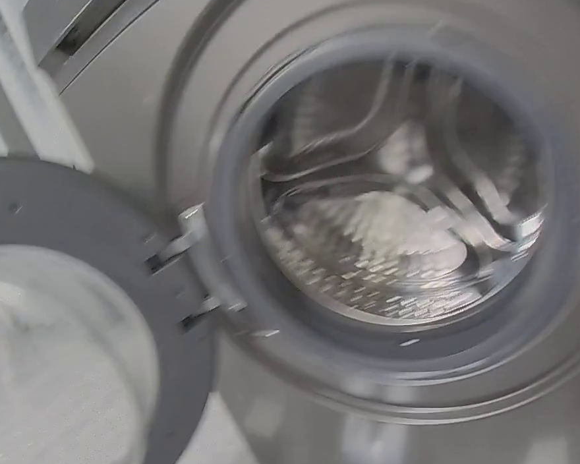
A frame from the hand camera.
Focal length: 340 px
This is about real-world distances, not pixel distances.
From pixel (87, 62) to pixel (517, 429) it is 23.2 in.
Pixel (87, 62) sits 12.0 in from the camera.
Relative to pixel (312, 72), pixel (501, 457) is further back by 3.1 in.
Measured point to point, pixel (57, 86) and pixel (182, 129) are 6.8 in apart.
